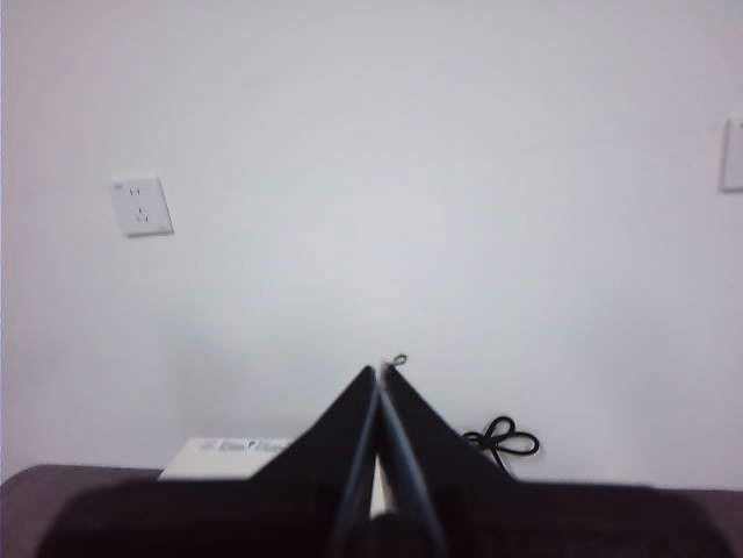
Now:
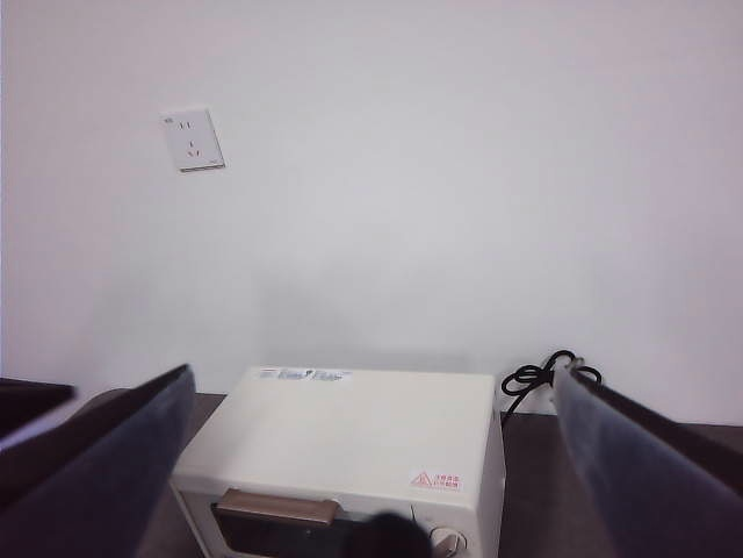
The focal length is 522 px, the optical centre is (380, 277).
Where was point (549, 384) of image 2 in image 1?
[490, 450]
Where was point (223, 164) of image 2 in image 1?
[172, 230]
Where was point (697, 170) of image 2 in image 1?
[614, 248]
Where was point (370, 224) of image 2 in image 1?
[318, 292]
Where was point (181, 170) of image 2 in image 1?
[127, 235]
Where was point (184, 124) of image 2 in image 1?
[133, 191]
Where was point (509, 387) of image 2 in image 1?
hidden
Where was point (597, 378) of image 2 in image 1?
[535, 443]
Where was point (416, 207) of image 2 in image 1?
[362, 276]
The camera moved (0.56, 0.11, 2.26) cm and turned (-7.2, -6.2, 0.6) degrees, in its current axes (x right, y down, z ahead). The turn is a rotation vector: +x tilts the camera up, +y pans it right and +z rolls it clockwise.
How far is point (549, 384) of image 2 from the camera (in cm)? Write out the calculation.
In image 1: (490, 450)
Lens distortion: small
With the camera's turn undone = (490, 450) rotated by (7.2, 6.2, -0.6) degrees = (547, 382)
Disparity in x = 547 - 549 = -2 px, too small to triangulate
Depth ≈ 83.1 cm
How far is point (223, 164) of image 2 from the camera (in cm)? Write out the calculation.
In image 1: (172, 230)
Lens distortion: small
With the camera's turn undone = (172, 230) rotated by (7.2, 6.2, -0.6) degrees = (231, 168)
Disparity in x = 231 - 223 = 8 px, too small to triangulate
Depth ≈ 79.5 cm
